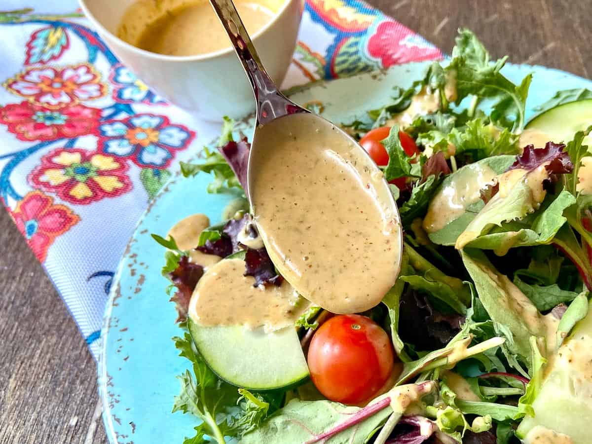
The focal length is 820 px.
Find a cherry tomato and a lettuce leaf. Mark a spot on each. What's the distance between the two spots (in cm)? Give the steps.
Cherry tomato: pixel (350, 358), depth ≈ 25.5 cm
Lettuce leaf: pixel (523, 200), depth ≈ 24.9 cm
Offset in the image plane ≈ 7.1 cm
Depth offset = 25.5 − 24.9 = 0.6 cm
Total distance = √(offset in the image plane² + depth offset²) = √(7.1² + 0.6²) = 7.1 cm
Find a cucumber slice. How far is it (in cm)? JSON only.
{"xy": [252, 355], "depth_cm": 26.9}
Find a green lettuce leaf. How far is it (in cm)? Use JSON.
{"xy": [510, 306], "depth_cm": 25.4}
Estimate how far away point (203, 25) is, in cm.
36.2
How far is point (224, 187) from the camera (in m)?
0.322
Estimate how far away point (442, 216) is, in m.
0.278
